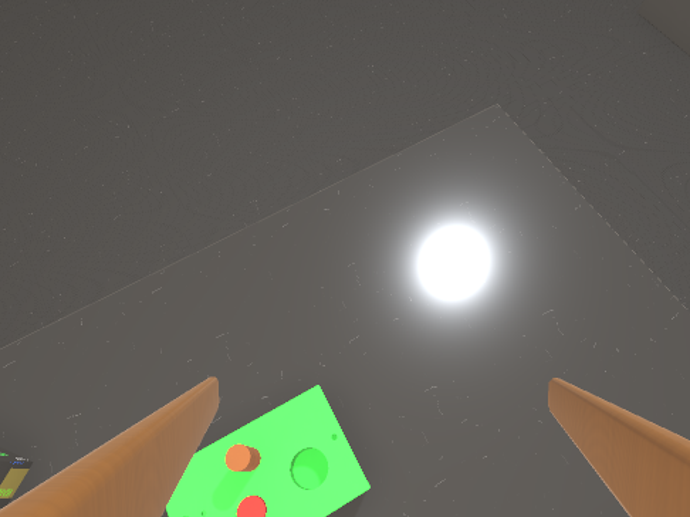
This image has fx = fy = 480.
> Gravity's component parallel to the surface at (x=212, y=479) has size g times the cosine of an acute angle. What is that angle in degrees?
90
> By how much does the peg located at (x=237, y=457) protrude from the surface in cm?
6
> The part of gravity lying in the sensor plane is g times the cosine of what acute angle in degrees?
66
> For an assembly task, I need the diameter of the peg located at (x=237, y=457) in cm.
2
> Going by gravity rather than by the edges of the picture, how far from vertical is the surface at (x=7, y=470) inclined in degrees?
0
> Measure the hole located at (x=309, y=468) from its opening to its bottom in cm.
3
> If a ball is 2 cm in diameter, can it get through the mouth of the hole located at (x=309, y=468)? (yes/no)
Yes.
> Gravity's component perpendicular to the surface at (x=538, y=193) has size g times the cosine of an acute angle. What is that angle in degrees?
0
